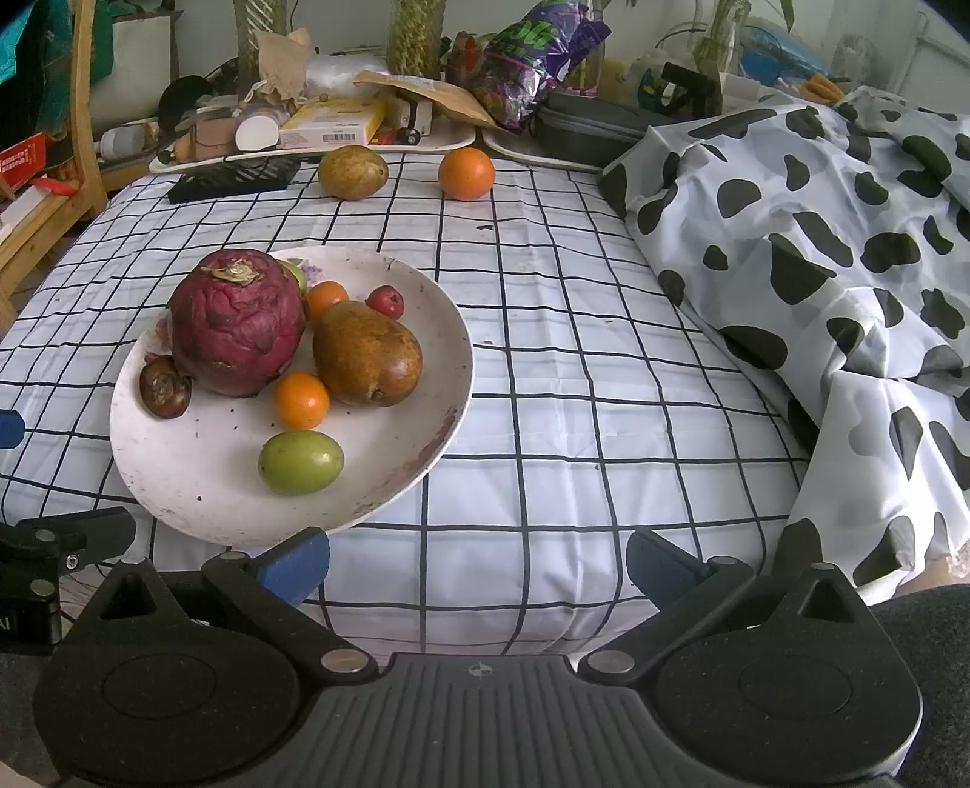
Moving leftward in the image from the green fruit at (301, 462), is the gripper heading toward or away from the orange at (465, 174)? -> Away from.
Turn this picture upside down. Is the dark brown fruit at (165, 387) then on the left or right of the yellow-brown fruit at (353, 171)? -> Right.
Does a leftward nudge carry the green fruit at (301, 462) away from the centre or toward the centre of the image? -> Away from the centre.
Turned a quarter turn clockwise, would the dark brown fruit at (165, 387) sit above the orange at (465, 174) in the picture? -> Yes.
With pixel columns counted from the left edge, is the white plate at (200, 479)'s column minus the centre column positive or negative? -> Negative.
